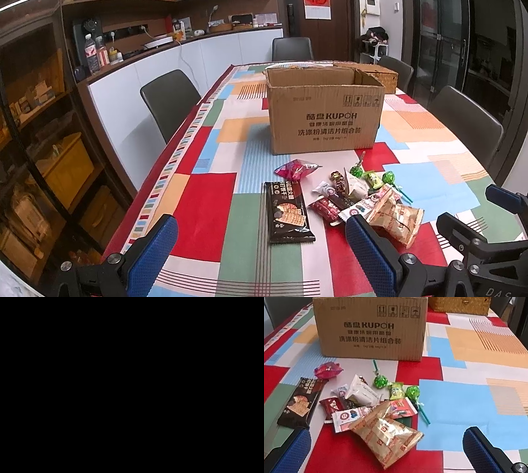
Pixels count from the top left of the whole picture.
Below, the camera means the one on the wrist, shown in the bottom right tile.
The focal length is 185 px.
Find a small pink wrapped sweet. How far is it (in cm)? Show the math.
Position in the image: (328, 371)
Edge pixels: (315, 376), (340, 365)
Size in the image = √((340 - 315)² + (376 - 365)²) = 27 px
Real size ≈ 5.3 cm
Depth = focal length × real size / size in the image = 185 × 5.3 / 27 = 36.3 cm
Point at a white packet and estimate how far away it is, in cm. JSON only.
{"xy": [362, 393], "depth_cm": 28.9}
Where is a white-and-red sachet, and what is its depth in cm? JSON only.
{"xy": [351, 417], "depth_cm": 26.1}
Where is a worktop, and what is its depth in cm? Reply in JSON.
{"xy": [459, 400], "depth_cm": 31.9}
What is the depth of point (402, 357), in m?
0.407
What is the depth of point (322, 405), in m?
0.300
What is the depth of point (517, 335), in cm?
173.2
